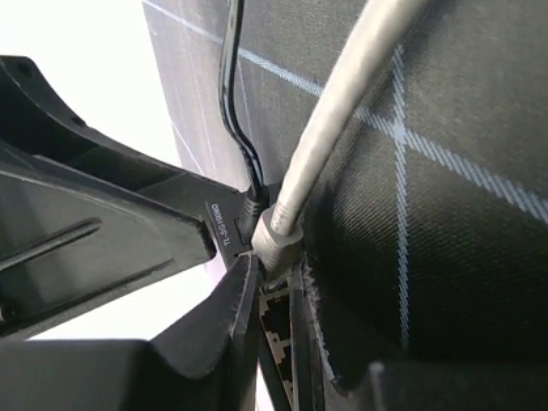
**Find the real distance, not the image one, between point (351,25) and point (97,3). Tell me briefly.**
Best guess: 456 millimetres.

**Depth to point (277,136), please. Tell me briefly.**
154 millimetres from the camera.

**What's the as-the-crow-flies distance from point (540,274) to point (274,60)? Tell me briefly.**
About 95 millimetres, straight-line.

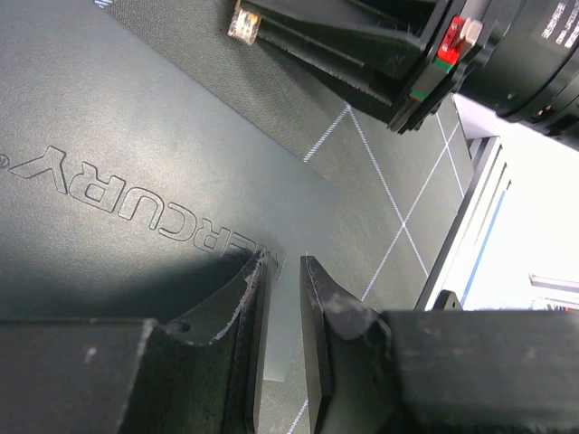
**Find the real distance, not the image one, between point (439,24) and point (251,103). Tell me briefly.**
Best guess: 88 millimetres.

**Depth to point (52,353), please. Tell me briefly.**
32 millimetres from the camera.

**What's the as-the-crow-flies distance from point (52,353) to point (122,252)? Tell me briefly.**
About 114 millimetres, straight-line.

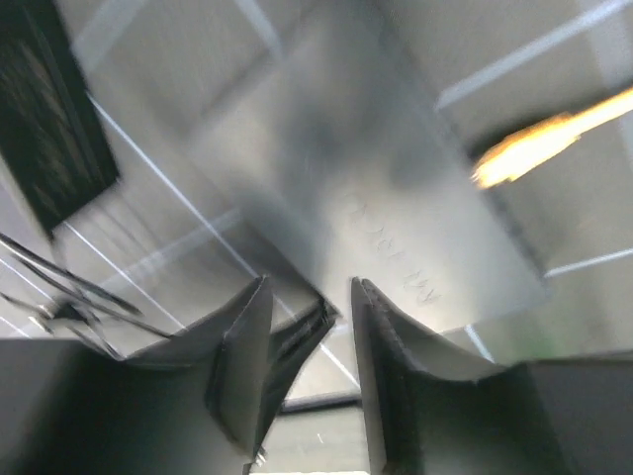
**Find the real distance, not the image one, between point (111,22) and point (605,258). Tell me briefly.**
Best guess: 257 millimetres.

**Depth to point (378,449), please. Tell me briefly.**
72 millimetres from the camera.

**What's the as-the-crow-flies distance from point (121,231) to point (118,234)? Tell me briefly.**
About 5 millimetres, straight-line.

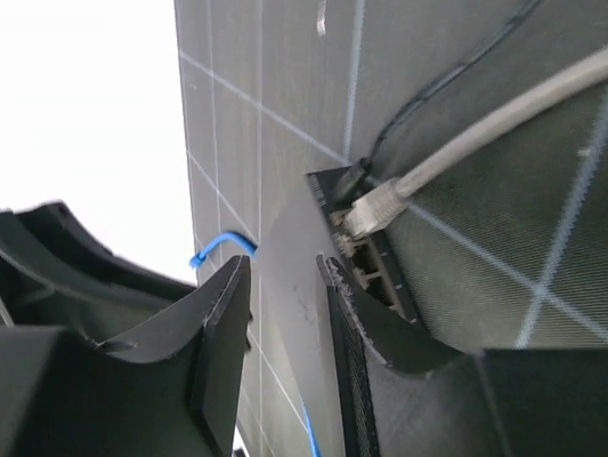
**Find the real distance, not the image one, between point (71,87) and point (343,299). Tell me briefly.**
Best guess: 469 millimetres.

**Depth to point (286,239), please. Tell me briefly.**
216 millimetres from the camera.

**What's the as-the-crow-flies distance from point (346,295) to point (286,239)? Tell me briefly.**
About 113 millimetres, straight-line.

